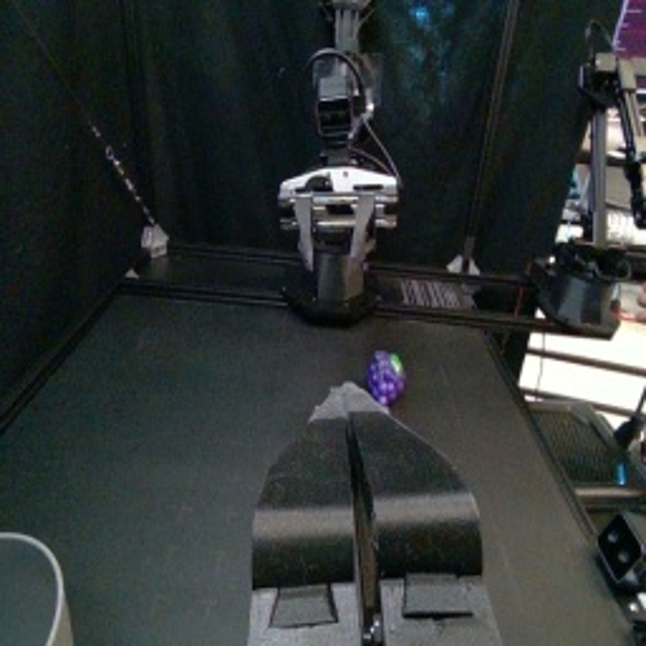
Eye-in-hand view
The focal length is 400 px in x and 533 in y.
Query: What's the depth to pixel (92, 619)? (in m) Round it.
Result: 0.38 m
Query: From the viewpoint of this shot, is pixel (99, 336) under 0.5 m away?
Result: No
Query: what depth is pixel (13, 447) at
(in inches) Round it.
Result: 22 in
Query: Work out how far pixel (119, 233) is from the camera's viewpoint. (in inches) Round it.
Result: 37 in
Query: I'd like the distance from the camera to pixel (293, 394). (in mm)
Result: 643 mm
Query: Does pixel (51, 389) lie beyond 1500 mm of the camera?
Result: No
